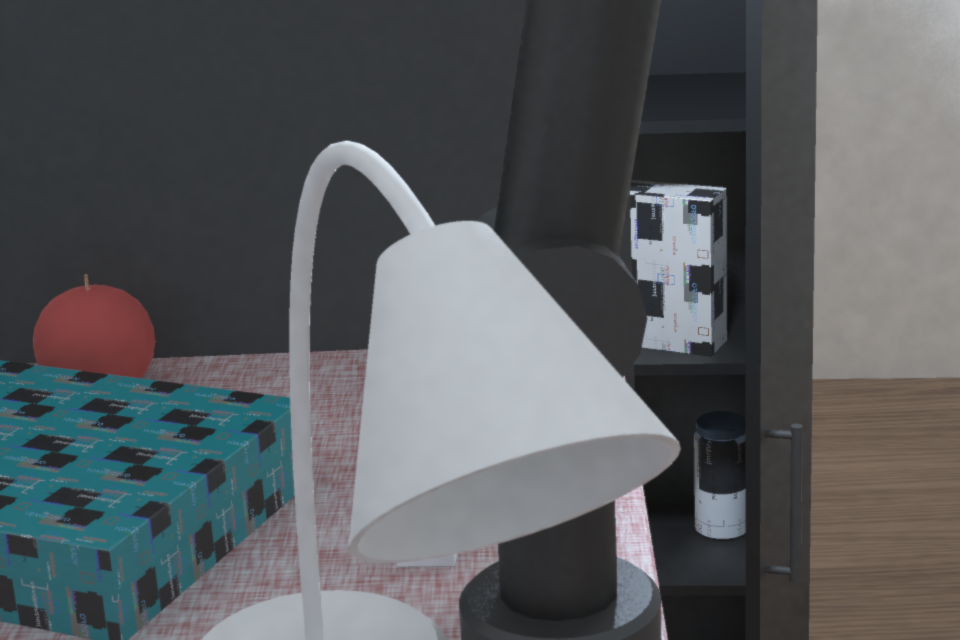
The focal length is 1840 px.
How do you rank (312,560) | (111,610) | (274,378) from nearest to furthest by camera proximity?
(312,560) → (111,610) → (274,378)

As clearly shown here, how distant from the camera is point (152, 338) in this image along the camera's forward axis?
4.000 feet

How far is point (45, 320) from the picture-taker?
1.198 meters

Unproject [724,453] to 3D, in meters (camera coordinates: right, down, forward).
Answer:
(0.302, 0.165, 2.275)

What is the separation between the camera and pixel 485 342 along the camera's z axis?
1.840 ft

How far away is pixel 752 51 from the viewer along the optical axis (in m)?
1.612

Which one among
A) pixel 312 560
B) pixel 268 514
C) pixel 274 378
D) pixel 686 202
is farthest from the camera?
pixel 686 202

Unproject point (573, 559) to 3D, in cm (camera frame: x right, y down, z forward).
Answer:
(4.3, 10.9, 83.9)

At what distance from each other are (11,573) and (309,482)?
0.197m

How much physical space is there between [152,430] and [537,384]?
52.6 centimetres

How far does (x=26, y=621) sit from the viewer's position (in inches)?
36.93

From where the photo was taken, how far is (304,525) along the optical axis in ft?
2.750

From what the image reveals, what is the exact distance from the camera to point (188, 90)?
1.224 m

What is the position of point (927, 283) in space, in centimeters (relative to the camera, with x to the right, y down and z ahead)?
(84.9, -6.9, 349.5)

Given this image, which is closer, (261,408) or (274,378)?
(261,408)

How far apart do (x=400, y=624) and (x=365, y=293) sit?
1.379ft

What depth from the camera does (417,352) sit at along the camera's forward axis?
567 mm

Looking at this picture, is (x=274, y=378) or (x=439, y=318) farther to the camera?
(x=274, y=378)

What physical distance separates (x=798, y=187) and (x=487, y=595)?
1.103 m

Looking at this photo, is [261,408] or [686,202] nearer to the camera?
[261,408]

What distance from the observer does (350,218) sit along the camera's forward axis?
1.253 m

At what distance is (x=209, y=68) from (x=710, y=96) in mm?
1007

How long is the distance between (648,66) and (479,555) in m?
0.320
